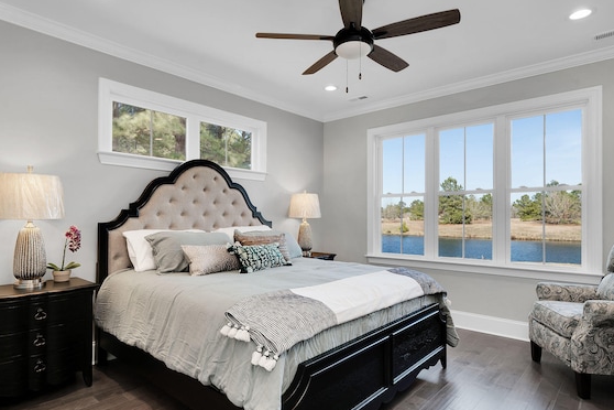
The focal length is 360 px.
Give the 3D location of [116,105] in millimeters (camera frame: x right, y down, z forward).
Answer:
(-1746, -908, 3275)

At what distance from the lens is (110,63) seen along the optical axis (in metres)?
3.17

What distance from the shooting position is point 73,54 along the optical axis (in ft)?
9.65

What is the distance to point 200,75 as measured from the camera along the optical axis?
382 cm

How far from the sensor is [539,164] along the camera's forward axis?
3860mm

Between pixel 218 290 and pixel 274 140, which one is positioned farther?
pixel 274 140

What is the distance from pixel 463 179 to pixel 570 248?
1245mm

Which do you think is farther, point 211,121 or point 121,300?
point 211,121

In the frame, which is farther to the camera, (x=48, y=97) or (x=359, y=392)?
(x=48, y=97)

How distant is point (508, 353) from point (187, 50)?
4.05 metres

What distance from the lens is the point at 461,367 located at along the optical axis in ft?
10.0

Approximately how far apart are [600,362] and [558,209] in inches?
67.3

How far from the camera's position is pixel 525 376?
2.89 metres

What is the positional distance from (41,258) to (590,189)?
465 cm

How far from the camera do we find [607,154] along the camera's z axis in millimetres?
3421

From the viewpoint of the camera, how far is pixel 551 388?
2678 mm

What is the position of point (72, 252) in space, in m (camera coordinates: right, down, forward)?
(-1.92, 0.39, 2.89)

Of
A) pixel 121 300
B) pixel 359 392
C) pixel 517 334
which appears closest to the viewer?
pixel 359 392

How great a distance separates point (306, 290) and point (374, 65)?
8.16 feet

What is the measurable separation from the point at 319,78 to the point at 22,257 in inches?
124

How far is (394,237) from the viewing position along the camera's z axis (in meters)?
4.86

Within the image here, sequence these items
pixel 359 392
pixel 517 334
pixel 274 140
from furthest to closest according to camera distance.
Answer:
pixel 274 140
pixel 517 334
pixel 359 392

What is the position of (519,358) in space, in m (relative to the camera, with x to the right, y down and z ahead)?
(1.88, 1.36, 3.26)
